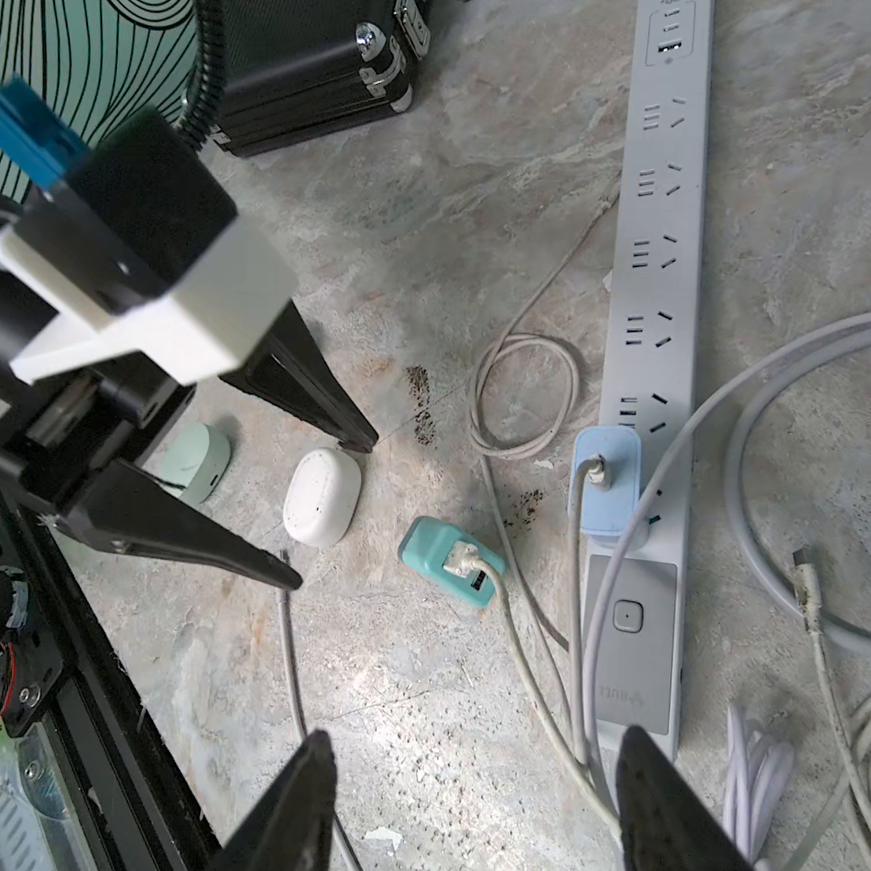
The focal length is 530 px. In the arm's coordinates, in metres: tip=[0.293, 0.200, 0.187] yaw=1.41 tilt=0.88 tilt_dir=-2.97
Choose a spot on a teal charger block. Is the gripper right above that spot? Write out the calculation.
Teal charger block: at (430, 536)
Going straight down, the gripper lands at: (594, 706)
Error right in the picture ≈ -0.081 m
Error up in the picture ≈ 0.076 m
Picture right, in the arm's axes = (cos(yaw), sin(yaw)) = (cos(1.41), sin(1.41)) = (0.160, 0.987)
Picture up, in the arm's axes = (-sin(yaw), cos(yaw)) = (-0.987, 0.160)
Move = error right * picture right + error up * picture up = -0.081 * (0.160, 0.987) + 0.076 * (-0.987, 0.160) = (-0.088, -0.068) m
New position = tip + move = (0.293, 0.200) + (-0.088, -0.068) = (0.205, 0.132) m
Distance to move = sqrt((-0.088)^2 + (-0.068)^2) = 0.111 m
Lined up (within 0.02 m)? 0.111 >= 0.02, so no
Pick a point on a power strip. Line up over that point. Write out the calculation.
Power strip: at (656, 272)
Going straight down, the gripper lands at: (594, 706)
Error right in the picture ≈ 0.047 m
Error up in the picture ≈ 0.198 m
Picture right, in the arm's axes = (cos(yaw), sin(yaw)) = (cos(1.41), sin(1.41)) = (0.160, 0.987)
Picture up, in the arm's axes = (-sin(yaw), cos(yaw)) = (-0.987, 0.160)
Move = error right * picture right + error up * picture up = 0.047 * (0.160, 0.987) + 0.198 * (-0.987, 0.160) = (-0.188, 0.078) m
New position = tip + move = (0.293, 0.200) + (-0.188, 0.078) = (0.105, 0.278) m
Distance to move = sqrt((-0.188)^2 + 0.078^2) = 0.204 m
Lined up to begin with (within 0.02 m)? 0.204 >= 0.02, so no
